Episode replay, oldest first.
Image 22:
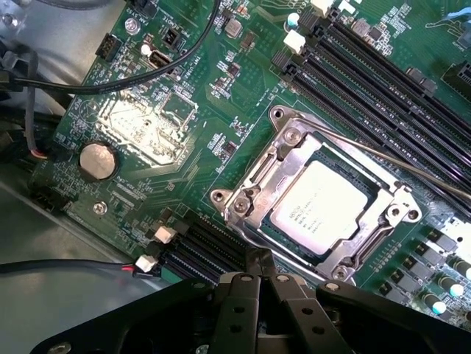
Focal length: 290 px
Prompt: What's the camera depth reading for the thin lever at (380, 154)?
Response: 15.1 centimeters.

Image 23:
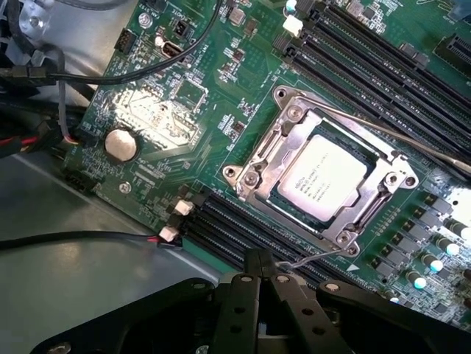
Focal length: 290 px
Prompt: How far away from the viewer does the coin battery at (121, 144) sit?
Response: 17.8 centimeters.

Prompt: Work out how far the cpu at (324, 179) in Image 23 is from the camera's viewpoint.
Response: Around 17.0 centimeters.

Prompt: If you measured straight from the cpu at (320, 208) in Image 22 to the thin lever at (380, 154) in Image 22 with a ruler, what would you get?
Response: My estimate is 4.2 centimeters.

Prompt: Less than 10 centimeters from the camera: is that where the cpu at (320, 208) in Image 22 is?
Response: No

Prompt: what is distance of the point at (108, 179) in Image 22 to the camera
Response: Roughly 16.3 centimeters from the viewpoint.

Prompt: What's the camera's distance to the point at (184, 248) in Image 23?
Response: The depth is 19.4 centimeters.

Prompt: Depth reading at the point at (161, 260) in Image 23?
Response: The point at (161, 260) in Image 23 sits about 18.7 centimeters away.

